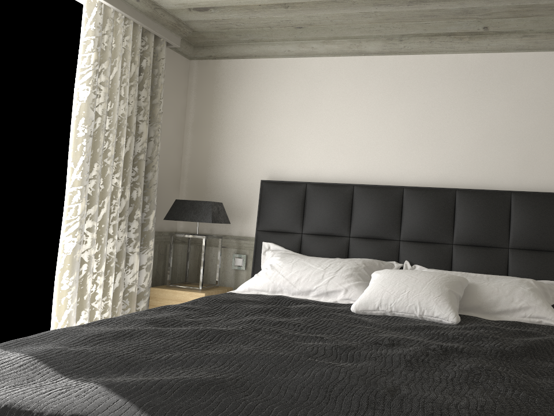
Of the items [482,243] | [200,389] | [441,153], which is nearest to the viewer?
[200,389]

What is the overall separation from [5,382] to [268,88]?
326cm

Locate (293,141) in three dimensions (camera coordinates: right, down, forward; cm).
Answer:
(14, -56, 428)

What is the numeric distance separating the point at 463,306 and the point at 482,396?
5.17 feet

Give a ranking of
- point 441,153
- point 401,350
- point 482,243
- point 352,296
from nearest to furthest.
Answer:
point 401,350 → point 352,296 → point 482,243 → point 441,153

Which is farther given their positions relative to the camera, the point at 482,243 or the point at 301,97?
the point at 301,97

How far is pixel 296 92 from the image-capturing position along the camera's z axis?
429cm

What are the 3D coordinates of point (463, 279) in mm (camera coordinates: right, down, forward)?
(1154, 449, 3013)

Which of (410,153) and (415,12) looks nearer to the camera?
(415,12)

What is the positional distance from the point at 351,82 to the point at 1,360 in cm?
315

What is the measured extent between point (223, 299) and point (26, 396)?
5.83ft

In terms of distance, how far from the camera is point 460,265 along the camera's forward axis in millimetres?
3541

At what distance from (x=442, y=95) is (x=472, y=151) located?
50 cm

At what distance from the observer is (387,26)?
3.65m

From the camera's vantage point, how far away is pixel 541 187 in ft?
11.4

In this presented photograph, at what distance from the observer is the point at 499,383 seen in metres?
1.63

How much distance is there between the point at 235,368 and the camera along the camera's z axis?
1766 millimetres

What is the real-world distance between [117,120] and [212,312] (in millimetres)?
1663

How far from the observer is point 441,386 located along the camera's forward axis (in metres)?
1.61

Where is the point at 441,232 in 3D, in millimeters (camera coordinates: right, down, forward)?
(1218, 184, 3624)

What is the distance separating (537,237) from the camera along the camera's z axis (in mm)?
3348

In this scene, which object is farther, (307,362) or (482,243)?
(482,243)

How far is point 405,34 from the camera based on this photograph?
3774 millimetres
